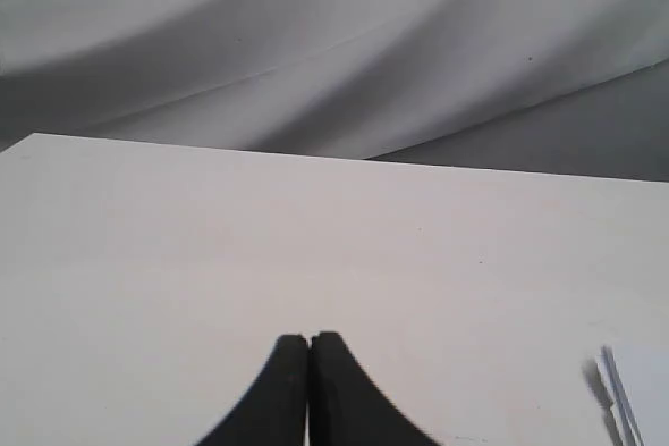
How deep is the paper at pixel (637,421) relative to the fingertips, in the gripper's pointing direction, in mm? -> 175 mm ahead.
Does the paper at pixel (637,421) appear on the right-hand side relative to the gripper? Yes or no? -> Yes
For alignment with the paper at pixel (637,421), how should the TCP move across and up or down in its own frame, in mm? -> It's 195 mm right and 141 mm down.
